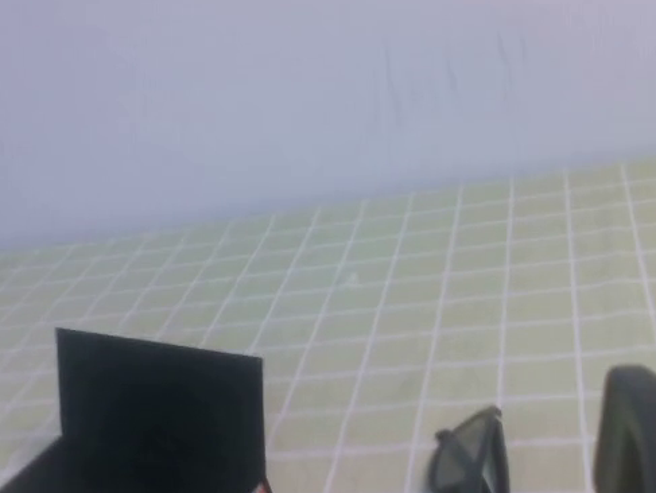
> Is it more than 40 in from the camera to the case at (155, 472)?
No.
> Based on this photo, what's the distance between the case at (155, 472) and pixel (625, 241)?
Approx. 15.0 in.
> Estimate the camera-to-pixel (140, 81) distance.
Approx. 31.6 in.
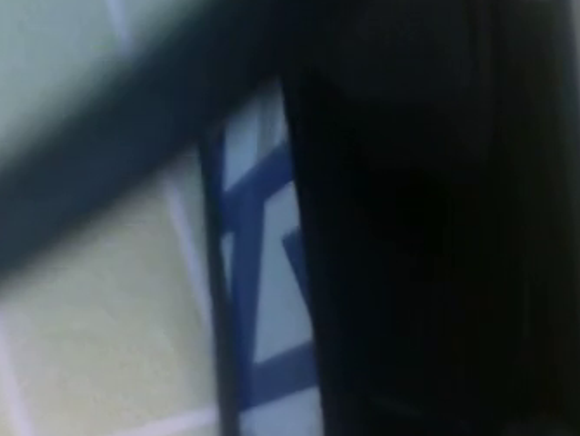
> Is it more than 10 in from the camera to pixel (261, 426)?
No.
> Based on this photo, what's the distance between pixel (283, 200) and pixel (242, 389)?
Approx. 1.5 in.
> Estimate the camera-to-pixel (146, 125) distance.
Approx. 8.0 in.
